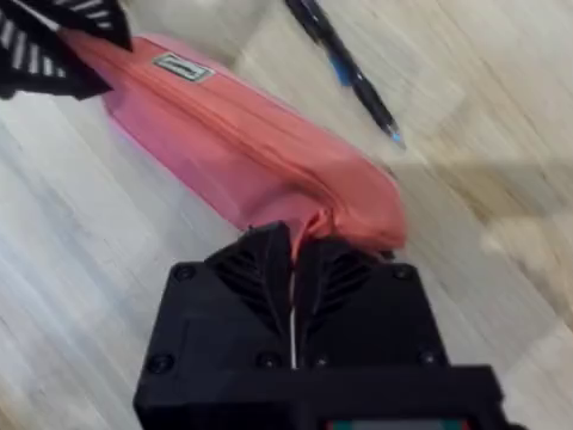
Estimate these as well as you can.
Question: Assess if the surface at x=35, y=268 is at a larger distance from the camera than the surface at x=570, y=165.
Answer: yes

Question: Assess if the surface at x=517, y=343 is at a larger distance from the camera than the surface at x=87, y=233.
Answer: no

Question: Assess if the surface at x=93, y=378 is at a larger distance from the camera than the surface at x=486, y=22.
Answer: yes

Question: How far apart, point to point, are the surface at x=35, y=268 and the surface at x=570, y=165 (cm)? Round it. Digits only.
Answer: 39

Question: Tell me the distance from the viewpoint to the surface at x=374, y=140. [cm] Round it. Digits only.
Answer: 29

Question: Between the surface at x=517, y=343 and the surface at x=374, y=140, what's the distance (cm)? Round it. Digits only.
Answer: 16

